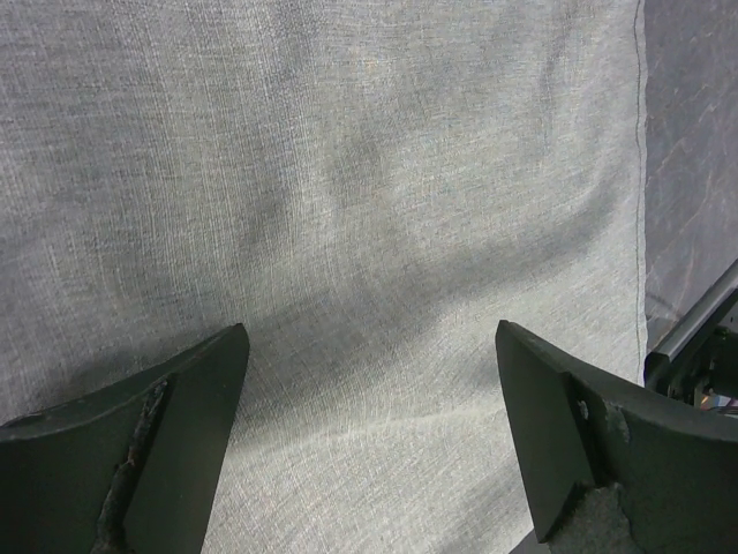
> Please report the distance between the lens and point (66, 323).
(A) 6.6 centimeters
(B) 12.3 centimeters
B
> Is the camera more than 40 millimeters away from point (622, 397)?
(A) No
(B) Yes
B
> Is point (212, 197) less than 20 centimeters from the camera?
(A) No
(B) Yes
B
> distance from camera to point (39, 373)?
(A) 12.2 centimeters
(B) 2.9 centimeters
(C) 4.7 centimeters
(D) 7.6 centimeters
A
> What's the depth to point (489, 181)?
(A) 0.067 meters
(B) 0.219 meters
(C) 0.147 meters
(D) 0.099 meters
B
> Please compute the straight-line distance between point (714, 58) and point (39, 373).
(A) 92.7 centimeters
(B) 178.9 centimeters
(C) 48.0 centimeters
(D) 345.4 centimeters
C
